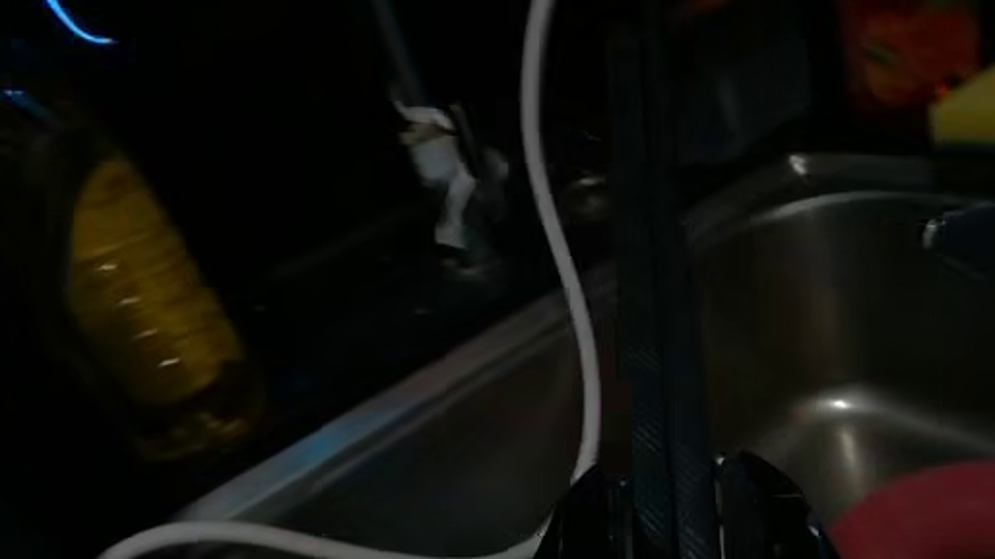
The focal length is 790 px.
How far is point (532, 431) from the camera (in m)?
0.52
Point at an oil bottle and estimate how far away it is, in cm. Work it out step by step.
Position in the image: (80, 230)
Edges: (22, 285), (158, 202)
Apparent size = sqrt((158 - 22)^2 + (285 - 202)^2) = 159 px
Actual size ≈ 8.0 cm
Depth = focal length * actual size / apparent size = 790 * 8.0 / 159 = 39.7 cm
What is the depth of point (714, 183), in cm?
59.2
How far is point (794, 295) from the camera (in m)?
0.59
